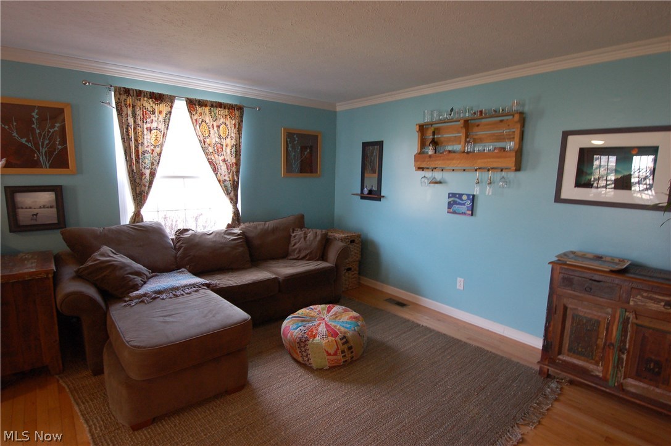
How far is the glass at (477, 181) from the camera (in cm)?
323.5
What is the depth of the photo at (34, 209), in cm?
291.4
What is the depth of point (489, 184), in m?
3.118
